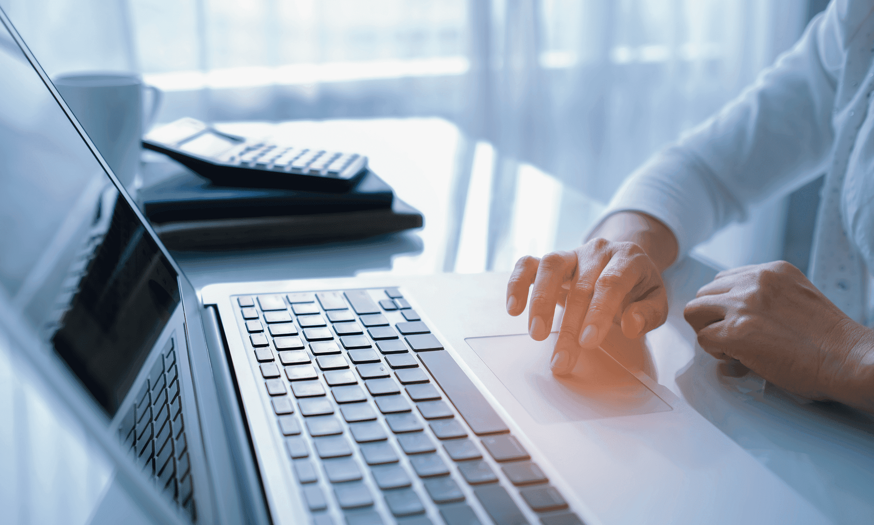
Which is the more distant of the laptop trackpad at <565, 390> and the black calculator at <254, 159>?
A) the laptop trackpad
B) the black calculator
B
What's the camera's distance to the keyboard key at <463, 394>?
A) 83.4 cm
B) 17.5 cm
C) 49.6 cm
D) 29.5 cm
C
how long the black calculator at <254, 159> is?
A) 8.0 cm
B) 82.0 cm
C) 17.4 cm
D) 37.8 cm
C
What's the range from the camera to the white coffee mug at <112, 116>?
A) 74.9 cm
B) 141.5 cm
A
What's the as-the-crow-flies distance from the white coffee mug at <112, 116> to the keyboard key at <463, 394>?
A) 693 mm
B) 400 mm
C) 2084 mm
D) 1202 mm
B
